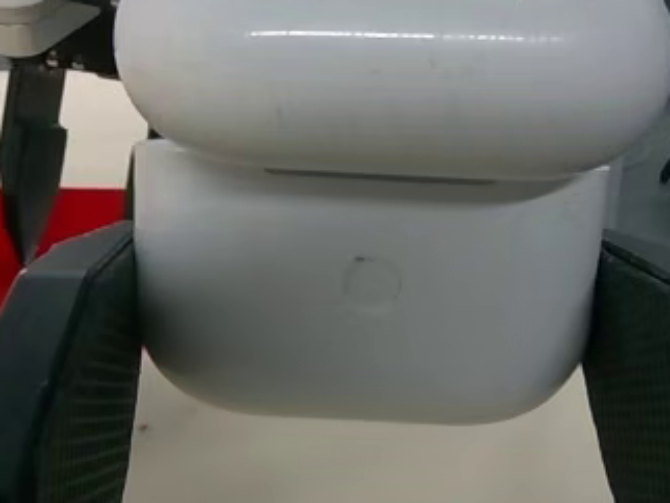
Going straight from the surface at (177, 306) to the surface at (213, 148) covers 0.8 inches.
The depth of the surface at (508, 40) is 2.9 inches.
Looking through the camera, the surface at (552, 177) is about 3.1 inches away.
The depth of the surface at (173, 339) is 3.5 inches.
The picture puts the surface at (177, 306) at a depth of 3.4 inches.
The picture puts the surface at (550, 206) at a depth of 3.2 inches.
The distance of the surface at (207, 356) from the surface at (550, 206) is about 1.5 inches.
